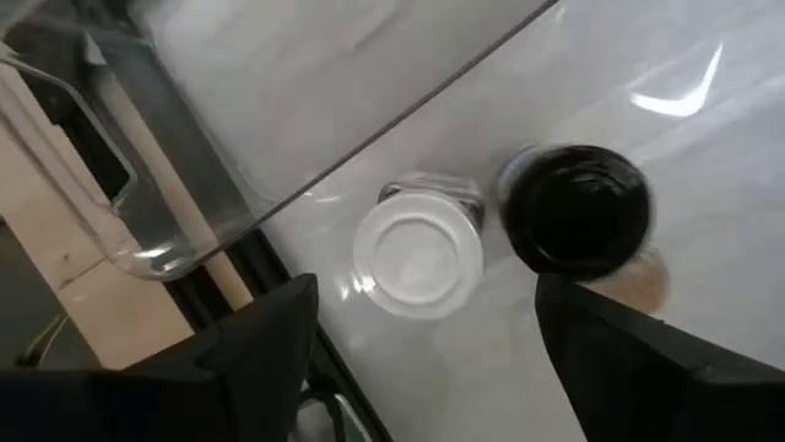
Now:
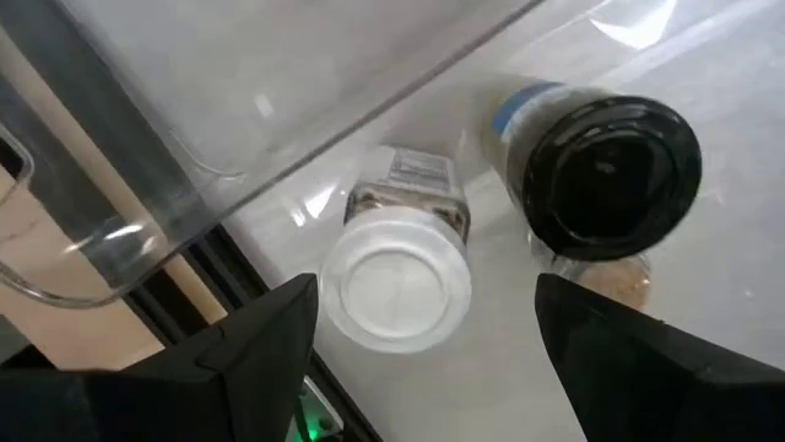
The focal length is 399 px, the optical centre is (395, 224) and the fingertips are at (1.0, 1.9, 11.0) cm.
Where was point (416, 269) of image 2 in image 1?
[435, 238]
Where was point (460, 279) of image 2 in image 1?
[474, 252]
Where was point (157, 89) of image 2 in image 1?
[233, 134]
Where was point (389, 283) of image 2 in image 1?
[411, 248]
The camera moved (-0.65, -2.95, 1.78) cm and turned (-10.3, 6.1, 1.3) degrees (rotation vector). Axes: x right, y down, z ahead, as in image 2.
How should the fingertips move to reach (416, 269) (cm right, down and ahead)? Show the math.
Match in image 1: (435, 238)
Lens distortion: small
With the camera's turn undone = (435, 238) rotated by (10.3, -6.1, -1.3) degrees = (392, 165)
Parallax in y = 165 - 269 = -104 px
Pixels from centre = 165 - 224 = -59 px
Depth = (focal length * move down - pixels from centre * move ahead) / parallax = (399 * (-2.95) - (-59) * 1.78) / (-104) = (-1177.05 - (-105.02)) / (-104) = -1072.03 / (-104) = 10.3 cm
Right of the camera = (x - centre x) * depth / focal length = (416 - 395) * 10.3 / 399 = 0.5 cm
Down from the camera = (y - centre y) * depth / focal length = (269 - 224) * 10.3 / 399 = 1.2 cm
Offset = (right, down, depth) - fingertips = (0.5, 1.2, 10.3) - (1.0, 1.9, 11.0) = (-0.5, -0.7, -0.7) cm
Would the fingertips close on that exact spot? yes
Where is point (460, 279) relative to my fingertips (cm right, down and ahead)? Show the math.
Match in image 1: (474, 252)
Lens distortion: small
With the camera's turn undone = (474, 252) rotated by (10.3, -6.1, -1.3) degrees = (431, 179)
Parallax in y = 179 - 279 = -100 px
Pixels from centre = 179 - 224 = -45 px
Depth = (focal length * move down - pixels from centre * move ahead) / parallax = (399 * (-2.95) - (-45) * 1.78) / (-100) = (-1177.05 - (-80.1)) / (-100) = -1096.95 / (-100) = 11.0 cm
Right of the camera = (x - centre x) * depth / focal length = (460 - 395) * 11.0 / 399 = 1.8 cm
Down from the camera = (y - centre y) * depth / focal length = (279 - 224) * 11.0 / 399 = 1.5 cm
Offset = (right, down, depth) - fingertips = (1.8, 1.5, 11.0) - (1.0, 1.9, 11.0) = (0.8, -0.4, 0.0) cm
Would the fingertips close on that exact spot? yes
